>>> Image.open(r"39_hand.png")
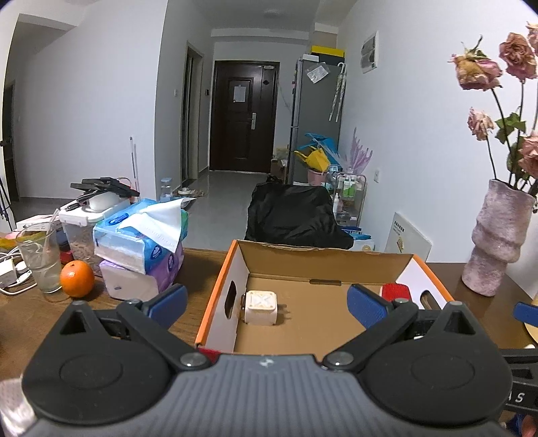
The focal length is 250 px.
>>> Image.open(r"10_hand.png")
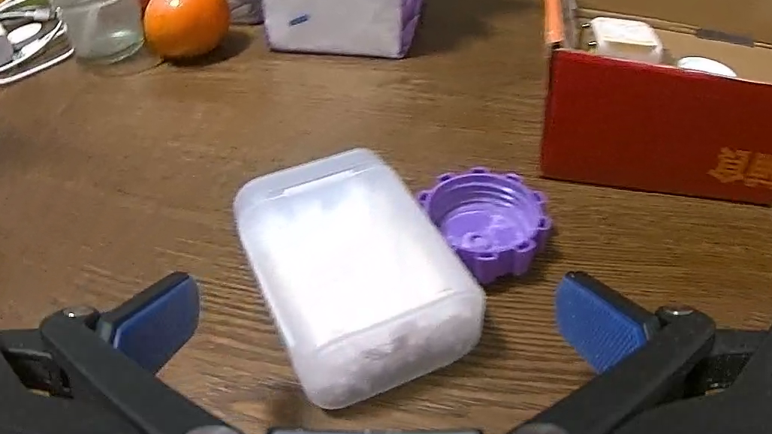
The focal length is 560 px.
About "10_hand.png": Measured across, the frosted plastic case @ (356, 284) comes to 6.3 centimeters.
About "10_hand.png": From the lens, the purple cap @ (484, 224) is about 22.3 centimeters away.
